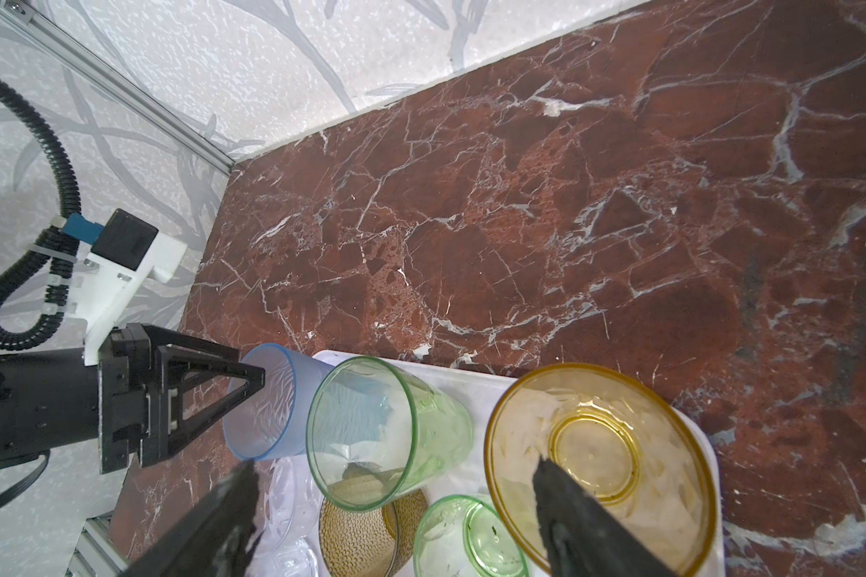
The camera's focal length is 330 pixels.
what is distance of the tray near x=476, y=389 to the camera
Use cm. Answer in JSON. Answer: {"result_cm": 30.7}
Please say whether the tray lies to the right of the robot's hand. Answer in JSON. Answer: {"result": true}
